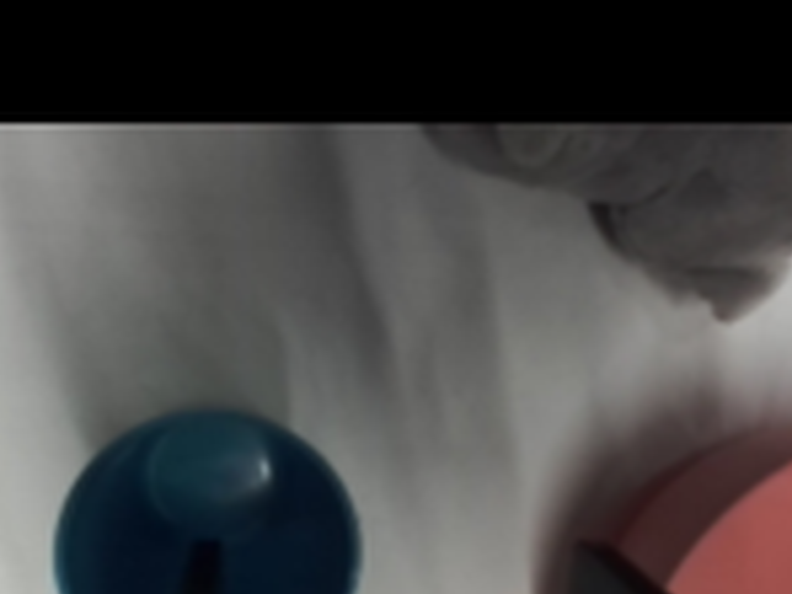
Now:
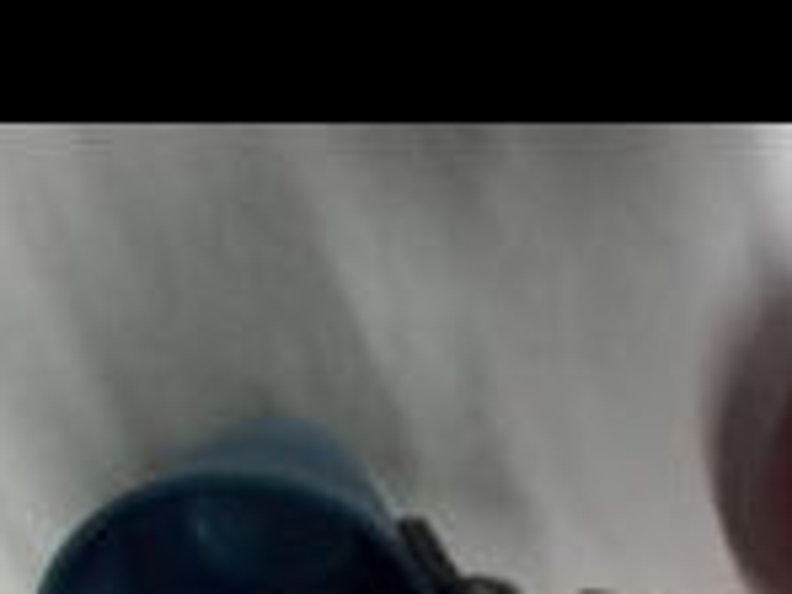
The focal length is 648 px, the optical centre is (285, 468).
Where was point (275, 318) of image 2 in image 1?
[221, 401]
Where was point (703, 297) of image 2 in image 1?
[548, 441]
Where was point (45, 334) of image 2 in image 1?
[35, 382]
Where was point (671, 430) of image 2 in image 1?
[508, 535]
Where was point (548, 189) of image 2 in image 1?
[446, 342]
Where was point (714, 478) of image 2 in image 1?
[534, 575]
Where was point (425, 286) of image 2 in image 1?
[341, 397]
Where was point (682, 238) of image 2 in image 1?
[539, 395]
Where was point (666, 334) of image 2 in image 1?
[516, 463]
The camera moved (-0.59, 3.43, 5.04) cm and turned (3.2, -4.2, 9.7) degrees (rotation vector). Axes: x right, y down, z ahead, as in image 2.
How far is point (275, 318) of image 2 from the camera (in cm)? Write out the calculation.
Same point in image 1: (221, 401)
Lens distortion: small
Corrected for the turn = (221, 401) rotated by (-3.2, 4.2, -9.7) degrees = (261, 445)
Disparity in y = 445 - 318 = 127 px
Pixels from centre = 445 - 468 = -23 px
Depth = (focal length · move down - pixels from centre · move ahead) / disparity = (648 · 3.43 - (-23) · 5.04) / 127 = (2222.64 - (-115.92)) / 127 = 2338.56 / 127 = 18.4 cm
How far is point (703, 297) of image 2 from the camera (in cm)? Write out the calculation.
Same point in image 1: (548, 441)
Lens distortion: small
Corrected for the turn = (548, 441) rotated by (-3.2, 4.2, -9.7) degrees = (599, 427)
Disparity in y = 427 - 297 = 130 px
Pixels from centre = 427 - 468 = -41 px
Depth = (focal length · move down - pixels from centre · move ahead) / disparity = (648 · 3.43 - (-41) · 5.04) / 130 = (2222.64 - (-206.64)) / 130 = 2429.28 / 130 = 18.7 cm
